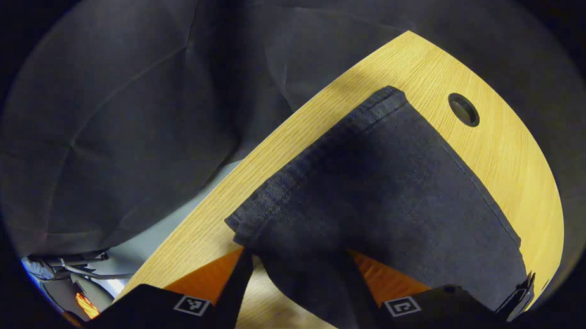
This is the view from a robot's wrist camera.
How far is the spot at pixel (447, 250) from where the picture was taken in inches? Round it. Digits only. 5
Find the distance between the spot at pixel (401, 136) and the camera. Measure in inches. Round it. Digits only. 6
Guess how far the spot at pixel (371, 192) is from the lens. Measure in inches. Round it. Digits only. 6
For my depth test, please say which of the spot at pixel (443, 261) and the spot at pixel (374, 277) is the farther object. spot at pixel (443, 261)
